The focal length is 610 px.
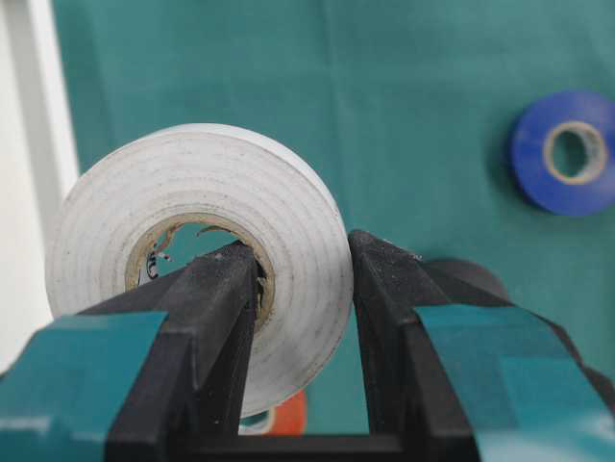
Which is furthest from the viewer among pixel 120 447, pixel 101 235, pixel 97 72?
pixel 97 72

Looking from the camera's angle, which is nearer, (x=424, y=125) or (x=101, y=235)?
(x=101, y=235)

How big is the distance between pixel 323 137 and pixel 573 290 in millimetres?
187

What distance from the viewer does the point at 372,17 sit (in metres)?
0.384

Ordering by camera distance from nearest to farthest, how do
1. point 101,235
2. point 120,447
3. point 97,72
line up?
point 120,447, point 101,235, point 97,72

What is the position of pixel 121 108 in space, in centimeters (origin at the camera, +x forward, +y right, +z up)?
(38.4, -11.1, 7.4)

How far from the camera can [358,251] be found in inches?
5.64

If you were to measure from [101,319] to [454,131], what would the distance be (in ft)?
1.074

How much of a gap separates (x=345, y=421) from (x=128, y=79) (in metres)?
0.257

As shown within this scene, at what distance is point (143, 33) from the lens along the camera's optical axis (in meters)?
0.383

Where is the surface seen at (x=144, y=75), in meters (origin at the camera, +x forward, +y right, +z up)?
(0.383, -0.096, 0.095)

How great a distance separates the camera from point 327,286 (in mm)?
147

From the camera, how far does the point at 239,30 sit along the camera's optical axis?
38.3 centimetres

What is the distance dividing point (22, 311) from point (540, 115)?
34.3cm

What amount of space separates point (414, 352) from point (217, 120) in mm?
313

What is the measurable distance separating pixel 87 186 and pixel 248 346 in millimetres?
52

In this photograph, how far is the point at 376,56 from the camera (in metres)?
0.384

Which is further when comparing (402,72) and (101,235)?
(402,72)

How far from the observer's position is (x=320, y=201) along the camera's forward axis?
14.1 cm

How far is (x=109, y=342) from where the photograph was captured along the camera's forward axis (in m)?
0.090

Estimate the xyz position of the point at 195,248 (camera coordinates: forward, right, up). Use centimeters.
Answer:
(38.5, -6.5, -1.4)

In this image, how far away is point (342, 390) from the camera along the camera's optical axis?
0.391 m

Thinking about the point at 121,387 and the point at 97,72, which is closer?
the point at 121,387
